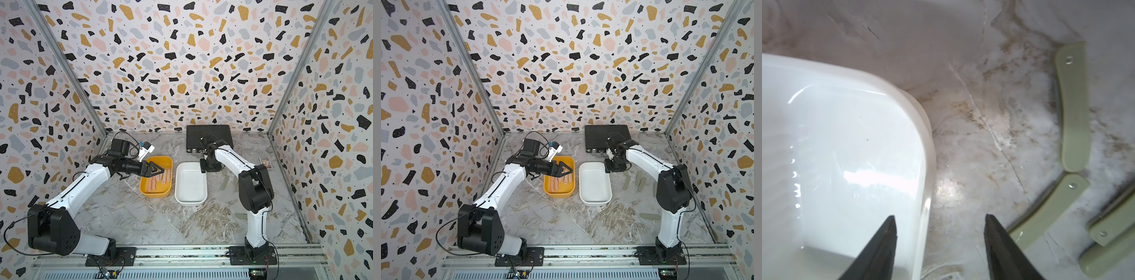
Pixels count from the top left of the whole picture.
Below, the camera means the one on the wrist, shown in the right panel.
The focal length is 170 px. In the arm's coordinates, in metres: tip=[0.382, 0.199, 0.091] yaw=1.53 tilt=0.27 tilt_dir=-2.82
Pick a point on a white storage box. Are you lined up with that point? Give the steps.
White storage box: pixel (928, 148)
Where the gripper would land: (950, 167)
Error right in the image ≈ -0.009 m
Error up in the image ≈ 0.041 m
Image right, in the arm's axes = (cos(yaw), sin(yaw)) = (cos(1.53), sin(1.53)) = (0.041, 0.999)
Image up, in the arm's axes = (-sin(yaw), cos(yaw)) = (-0.999, 0.041)
Move = error right × image right + error up × image up = -0.009 × (0.041, 0.999) + 0.041 × (-0.999, 0.041) = (-0.041, -0.007) m
Target = tip + move = (0.382, 0.199) + (-0.041, -0.007) = (0.341, 0.192) m
Distance to move = √((-0.041)² + (-0.007)²) = 0.042 m
Lined up (within 0.02 m)? 0.042 ≥ 0.02, so no
